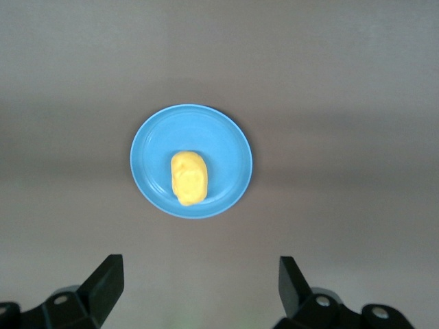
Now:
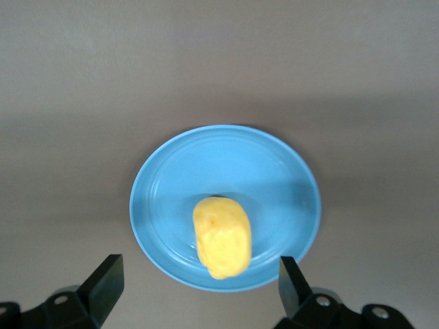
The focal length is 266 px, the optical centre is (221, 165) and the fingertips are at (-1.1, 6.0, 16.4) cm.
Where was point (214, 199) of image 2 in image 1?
[185, 152]
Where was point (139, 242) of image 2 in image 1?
[135, 180]
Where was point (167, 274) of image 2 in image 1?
[152, 203]
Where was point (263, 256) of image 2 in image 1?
[215, 197]
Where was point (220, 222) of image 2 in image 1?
[187, 165]
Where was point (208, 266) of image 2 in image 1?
[178, 194]
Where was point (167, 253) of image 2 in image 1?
[153, 189]
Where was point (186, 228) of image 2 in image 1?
[166, 173]
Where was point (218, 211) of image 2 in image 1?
[186, 158]
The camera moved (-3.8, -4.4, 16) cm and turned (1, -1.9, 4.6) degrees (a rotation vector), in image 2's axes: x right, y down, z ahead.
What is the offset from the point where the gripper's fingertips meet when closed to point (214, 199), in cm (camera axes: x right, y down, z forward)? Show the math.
Same point in image 1: (185, 152)
Lens distortion: small
Without the rotation = (185, 152) rotated by (-1, 1.9, -4.6) degrees = (193, 159)
Parallax in y = 159 − 199 = -40 px
Pixels from centre = 159 − 165 = -6 px
Depth = (focal length × move down − pixels from centre × move ahead) / parallax = (266 × (-4.4) − (-6) × 16) / (-40) = (-1170.4 − (-96)) / (-40) = -1074.4 / (-40) = 26.9 cm
Right of the camera = (x − centre x) × depth / focal length = (214 − 221) × 26.9 / 266 = -0.7 cm
Down from the camera = (y − centre y) × depth / focal length = (199 − 165) × 26.9 / 266 = 3.4 cm
From the fingertips = (right, down, depth) − fingertips = (-0.7, 3.4, 26.9) − (-1.1, 6.0, 16.4) = (0.4, -2.6, 10.5) cm
Would the fingertips close on that exact spot? no
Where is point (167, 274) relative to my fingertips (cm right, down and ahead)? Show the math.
Same point in image 1: (152, 203)
Lens distortion: small
Without the rotation = (152, 203) rotated by (-1, 1.9, -4.6) degrees = (165, 212)
Parallax in y = 212 − 274 = -62 px
Pixels from centre = 212 − 165 = 47 px
Depth = (focal length × move down − pixels from centre × move ahead) / parallax = (266 × (-4.4) − 47 × 16) / (-62) = (-1170.4 − 752) / (-62) = -1922.4 / (-62) = 31.0 cm
Right of the camera = (x − centre x) × depth / focal length = (167 − 221) × 31.0 / 266 = -6.3 cm
Down from the camera = (y − centre y) × depth / focal length = (274 − 165) × 31.0 / 266 = 12.7 cm
From the fingertips = (right, down, depth) − fingertips = (-6.3, 12.7, 31.0) − (-1.1, 6.0, 16.4) = (-5.2, 6.7, 14.6) cm
Would the fingertips close on that exact spot? no
